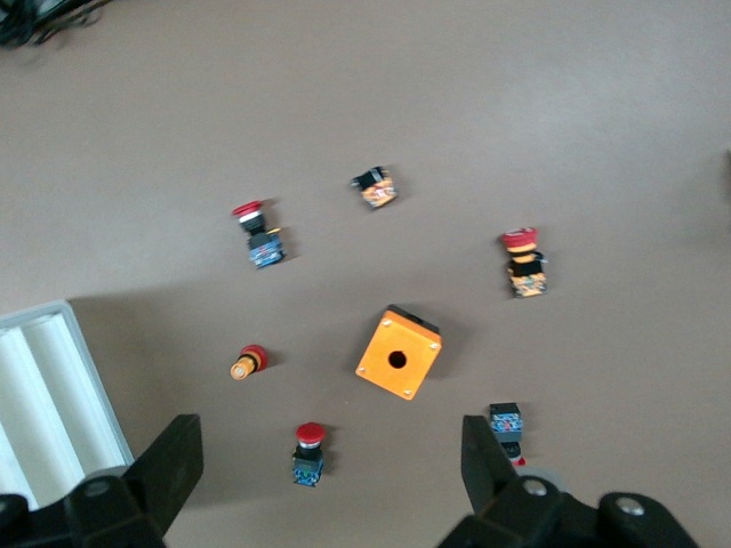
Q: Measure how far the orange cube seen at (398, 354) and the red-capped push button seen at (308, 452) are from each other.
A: I'd say 7.8 inches.
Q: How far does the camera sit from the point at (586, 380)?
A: Close to 21.1 inches.
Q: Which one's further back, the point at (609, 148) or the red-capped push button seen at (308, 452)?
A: the red-capped push button seen at (308, 452)
